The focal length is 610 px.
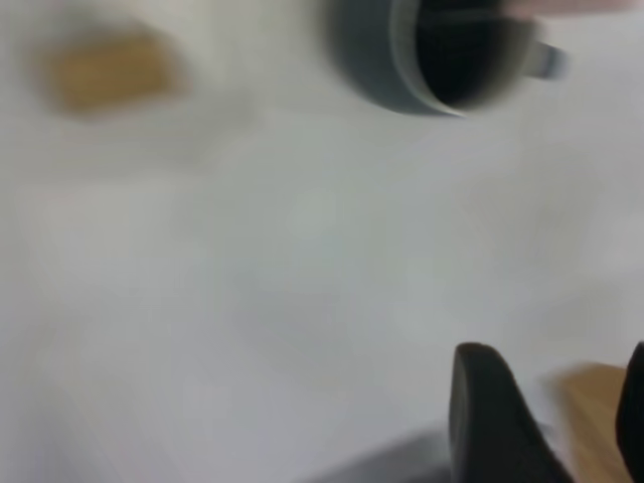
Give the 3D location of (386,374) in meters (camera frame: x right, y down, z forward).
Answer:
(0.045, 0.097, 0.475)

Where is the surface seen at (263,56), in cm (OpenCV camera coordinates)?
(-3.9, -11.4, 36.8)

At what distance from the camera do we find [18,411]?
0.39 m

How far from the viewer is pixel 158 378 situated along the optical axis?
41.4 centimetres

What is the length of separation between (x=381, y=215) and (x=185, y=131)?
0.14m

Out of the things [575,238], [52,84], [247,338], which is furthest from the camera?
[575,238]

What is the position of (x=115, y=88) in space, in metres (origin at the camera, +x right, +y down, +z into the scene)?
(-0.110, -0.083, 0.320)

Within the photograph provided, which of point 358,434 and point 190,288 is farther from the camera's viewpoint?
point 358,434

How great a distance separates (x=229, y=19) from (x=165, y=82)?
5.9cm

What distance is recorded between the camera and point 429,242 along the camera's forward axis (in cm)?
45.0

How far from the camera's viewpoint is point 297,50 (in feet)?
1.23

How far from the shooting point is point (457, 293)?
473 mm

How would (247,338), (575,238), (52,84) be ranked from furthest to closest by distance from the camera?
(575,238) > (247,338) > (52,84)

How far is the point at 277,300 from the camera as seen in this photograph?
0.42m

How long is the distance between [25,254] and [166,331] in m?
0.10

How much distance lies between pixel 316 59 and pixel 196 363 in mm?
215

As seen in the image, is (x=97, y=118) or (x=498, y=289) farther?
(x=498, y=289)

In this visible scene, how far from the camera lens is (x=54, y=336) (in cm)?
38.3

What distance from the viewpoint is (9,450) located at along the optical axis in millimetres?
397

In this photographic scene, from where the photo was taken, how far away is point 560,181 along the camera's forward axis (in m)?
0.47

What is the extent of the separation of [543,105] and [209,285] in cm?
26.8

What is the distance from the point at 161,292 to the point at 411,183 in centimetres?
18.3
